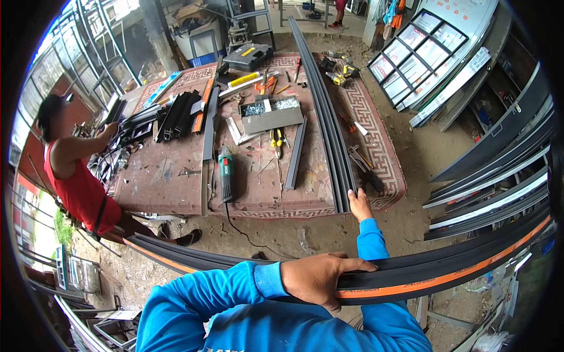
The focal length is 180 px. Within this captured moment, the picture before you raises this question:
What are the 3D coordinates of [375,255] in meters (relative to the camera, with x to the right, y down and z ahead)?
(0.250, 0.218, 0.422)

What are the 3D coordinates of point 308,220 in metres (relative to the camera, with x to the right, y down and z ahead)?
(0.191, 0.357, 1.442)

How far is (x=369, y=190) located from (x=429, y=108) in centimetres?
175.0

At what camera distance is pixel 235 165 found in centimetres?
80.7

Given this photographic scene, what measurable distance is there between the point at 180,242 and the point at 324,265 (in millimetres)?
1422

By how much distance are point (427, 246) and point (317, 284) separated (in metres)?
1.722

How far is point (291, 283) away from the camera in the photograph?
22.3cm

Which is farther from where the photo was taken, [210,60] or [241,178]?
[210,60]

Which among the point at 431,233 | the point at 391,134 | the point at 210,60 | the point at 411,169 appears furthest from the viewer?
the point at 210,60

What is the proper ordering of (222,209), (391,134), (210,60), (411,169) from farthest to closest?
1. (210,60)
2. (391,134)
3. (411,169)
4. (222,209)

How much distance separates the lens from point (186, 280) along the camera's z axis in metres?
0.240

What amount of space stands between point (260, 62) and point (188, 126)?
688 mm

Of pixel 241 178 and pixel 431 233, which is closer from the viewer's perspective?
pixel 241 178

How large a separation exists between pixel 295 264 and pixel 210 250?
137.9 centimetres

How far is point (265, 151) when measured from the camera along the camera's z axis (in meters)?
0.824

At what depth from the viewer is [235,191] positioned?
755 millimetres

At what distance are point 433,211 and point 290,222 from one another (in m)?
1.473

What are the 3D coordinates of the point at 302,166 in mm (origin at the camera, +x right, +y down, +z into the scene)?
(72, -46, 793)

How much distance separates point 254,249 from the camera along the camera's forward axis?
1.338 meters

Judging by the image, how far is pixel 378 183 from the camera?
74.7cm

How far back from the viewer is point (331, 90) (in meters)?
1.005

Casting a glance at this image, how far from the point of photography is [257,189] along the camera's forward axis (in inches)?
30.02

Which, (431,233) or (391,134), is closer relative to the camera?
(431,233)
